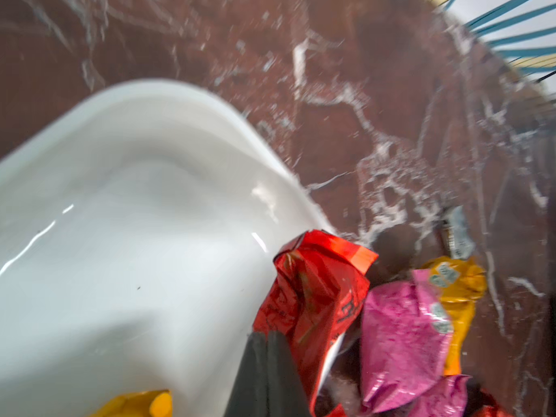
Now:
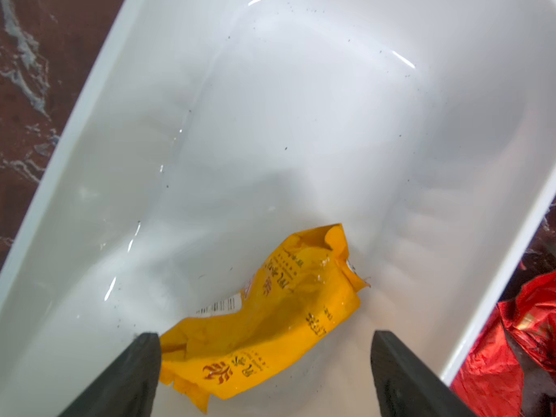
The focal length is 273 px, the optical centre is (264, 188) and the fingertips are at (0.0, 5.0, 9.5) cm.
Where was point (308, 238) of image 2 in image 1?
[133, 403]
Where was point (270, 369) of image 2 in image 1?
out of view
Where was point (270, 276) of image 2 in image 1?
out of view
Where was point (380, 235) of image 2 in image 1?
[208, 385]
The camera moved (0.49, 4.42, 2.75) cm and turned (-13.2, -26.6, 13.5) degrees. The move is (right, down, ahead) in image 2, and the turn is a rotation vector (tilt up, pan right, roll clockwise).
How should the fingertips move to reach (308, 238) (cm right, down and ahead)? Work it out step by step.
Match in image 1: (133, 403)
Lens distortion: small, but non-square pixels can throw off triangulation
Depth by eye: about 12.7 cm
Right of the camera = (x - centre x) * depth / focal length = (308 - 264) * 12.7 / 273 = 2.0 cm
Down from the camera = (y - centre y) * depth / focal length = (238 - 188) * 12.7 / 273 = 2.3 cm
Offset = (right, down, depth) - fingertips = (2.0, 2.3, 12.7) - (0.0, 5.0, 9.5) = (2.0, -2.7, 3.2) cm
If I closed now, would that point be between the fingertips? no
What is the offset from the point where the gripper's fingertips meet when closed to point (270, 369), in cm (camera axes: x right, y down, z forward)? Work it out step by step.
Match in image 1: out of view, so can't triangulate
Depth by eye: about 13.4 cm
Right of the camera: about 0.3 cm
Down from the camera: about 8.3 cm
Offset = (right, down, depth) - fingertips = (0.3, 8.3, 13.4) - (0.0, 5.0, 9.5) = (0.3, 3.3, 3.9) cm
If I closed now, would that point be between the fingertips? no
